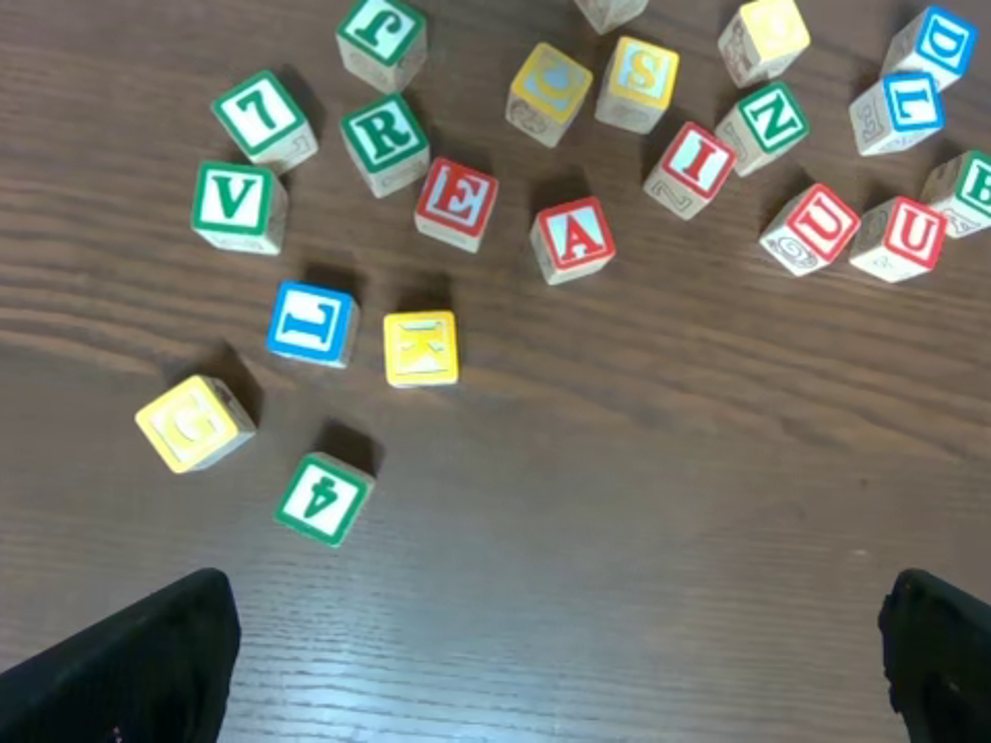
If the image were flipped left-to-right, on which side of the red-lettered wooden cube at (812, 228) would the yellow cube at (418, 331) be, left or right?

right

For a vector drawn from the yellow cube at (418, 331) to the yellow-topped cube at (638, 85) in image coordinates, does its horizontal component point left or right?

right

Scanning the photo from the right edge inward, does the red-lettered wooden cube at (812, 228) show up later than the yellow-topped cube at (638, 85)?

no

